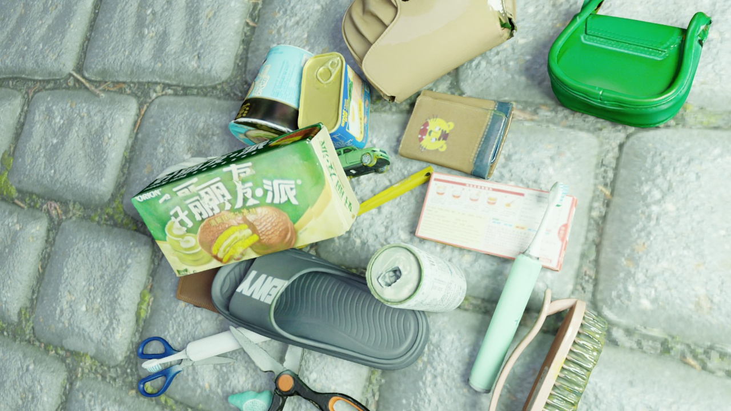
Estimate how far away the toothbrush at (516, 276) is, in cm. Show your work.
Edges: (560, 183), (476, 391)
Physical span across the view: about 22.2 cm
Span in pixels = sqrt((560 - 476)^2 + (391 - 183)^2) = 224 px
Focal length: about 520 px
Distance = focal length * physical span / span in pixels = 520 * 22.2 / 224 = 51.5 cm
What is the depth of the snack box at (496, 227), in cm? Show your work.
Edges: (424, 199), (569, 234)
Physical span across the view: about 16.0 cm
Span in pixels = sqrt((569 - 424)^2 + (234 - 199)^2) = 149 px
Distance = focal length * physical span / span in pixels = 520 * 16.0 / 149 = 55.8 cm
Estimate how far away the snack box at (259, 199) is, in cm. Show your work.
Edges: (149, 232), (344, 172)
Physical span across the view: about 23.5 cm
Span in pixels = sqrt((344 - 149)^2 + (232 - 172)^2) = 204 px
Distance = focal length * physical span / span in pixels = 520 * 23.5 / 204 = 59.9 cm
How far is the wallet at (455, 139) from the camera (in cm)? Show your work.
Edges: (410, 114), (505, 140)
Physical span across the view: about 11.2 cm
Span in pixels = sqrt((505 - 410)^2 + (140 - 114)^2) = 98 px
Distance = focal length * physical span / span in pixels = 520 * 11.2 / 98 = 59.4 cm
